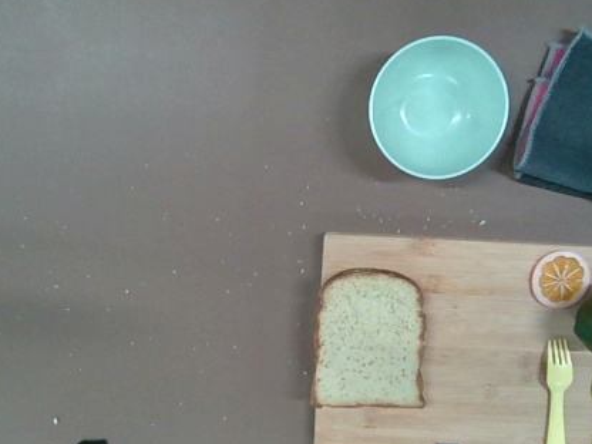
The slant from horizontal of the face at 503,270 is 0 degrees.
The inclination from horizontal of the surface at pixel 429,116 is 5 degrees.
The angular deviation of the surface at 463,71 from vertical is 36 degrees.
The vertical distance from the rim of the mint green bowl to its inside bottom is 4.2 cm.
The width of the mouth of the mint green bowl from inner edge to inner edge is 10.7 cm.
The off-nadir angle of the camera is 9 degrees.
